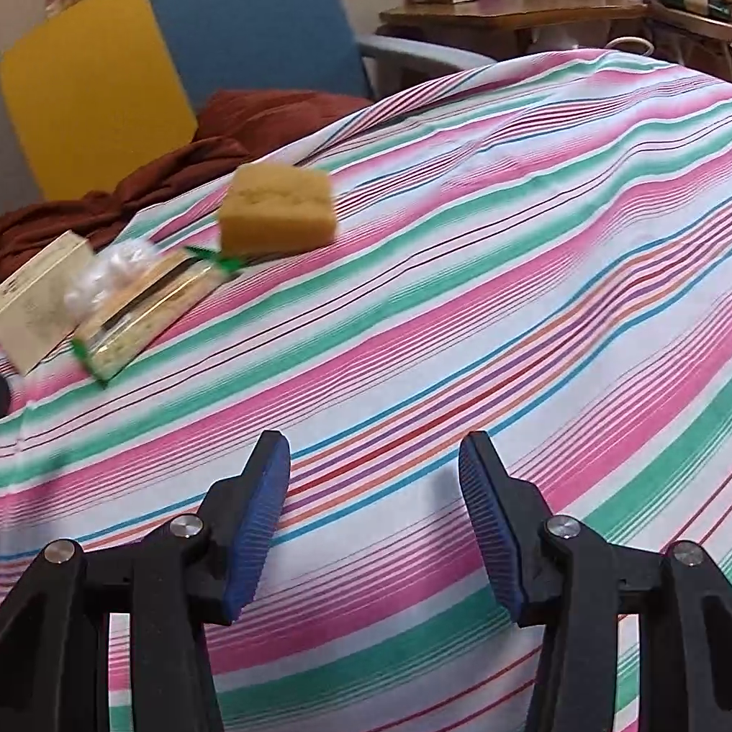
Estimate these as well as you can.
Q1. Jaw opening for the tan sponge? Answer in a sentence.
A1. The breadth of the tan sponge is about 6.8 cm.

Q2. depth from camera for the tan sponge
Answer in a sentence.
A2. From where the picture was taken, the tan sponge is about 24.5 cm away.

